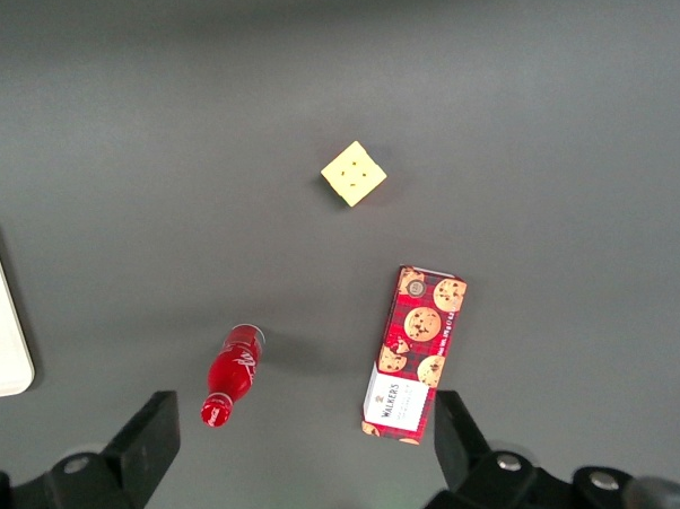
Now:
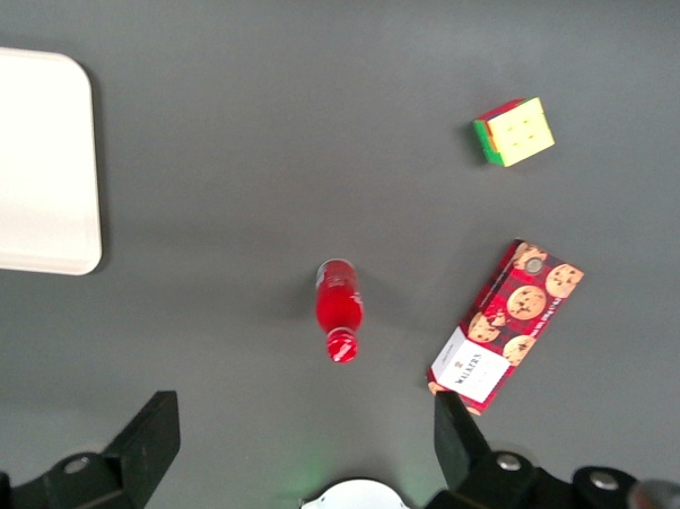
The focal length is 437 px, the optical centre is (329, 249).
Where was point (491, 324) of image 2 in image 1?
[396, 352]
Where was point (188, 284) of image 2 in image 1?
[116, 379]
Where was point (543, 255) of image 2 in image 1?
[421, 276]
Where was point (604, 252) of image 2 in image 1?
[490, 257]
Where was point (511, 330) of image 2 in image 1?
[417, 353]
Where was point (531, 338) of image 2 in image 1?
[440, 356]
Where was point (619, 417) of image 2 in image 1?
[571, 413]
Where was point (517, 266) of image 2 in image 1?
[401, 292]
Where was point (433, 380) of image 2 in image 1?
[363, 420]
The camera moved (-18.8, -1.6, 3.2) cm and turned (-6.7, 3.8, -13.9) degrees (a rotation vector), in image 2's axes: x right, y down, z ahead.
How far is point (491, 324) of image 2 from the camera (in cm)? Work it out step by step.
In image 1: (396, 352)
Lens distortion: small
With the camera's turn undone = (396, 352) rotated by (6.7, -3.8, 13.9) degrees = (346, 308)
Disparity in x = 346 - 491 = -145 px
Pixels from centre = 346 - 329 = 17 px
Depth = (focal length * move right - pixels from centre * move ahead) / disparity = (437 * (-18.8) - 17 * 3.2) / (-145) = (-8215.6 - 54.4) / (-145) = -8270 / (-145) = 57.0 cm
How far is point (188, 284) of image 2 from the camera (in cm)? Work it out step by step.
In image 1: (116, 379)
Lens distortion: small
With the camera's turn undone = (116, 379) rotated by (6.7, -3.8, 13.9) degrees = (64, 271)
Disparity in x = 64 - 188 = -124 px
Pixels from centre = 64 - 329 = -265 px
Depth = (focal length * move right - pixels from centre * move ahead) / disparity = (437 * (-18.8) - (-265) * 3.2) / (-124) = (-8215.6 - (-848)) / (-124) = -7367.6 / (-124) = 59.4 cm
